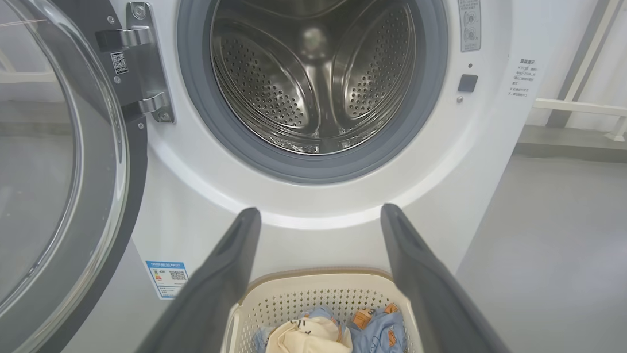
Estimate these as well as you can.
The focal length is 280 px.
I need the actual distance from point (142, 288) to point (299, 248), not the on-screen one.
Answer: 382mm
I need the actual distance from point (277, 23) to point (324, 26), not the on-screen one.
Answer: 107mm
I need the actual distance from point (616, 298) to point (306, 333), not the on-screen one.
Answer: 789mm
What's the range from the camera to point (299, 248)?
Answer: 494mm
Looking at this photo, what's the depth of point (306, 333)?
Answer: 437mm
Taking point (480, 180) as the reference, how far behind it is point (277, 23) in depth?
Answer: 222mm
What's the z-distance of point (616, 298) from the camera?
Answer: 619mm
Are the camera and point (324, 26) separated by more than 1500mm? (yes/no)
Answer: no
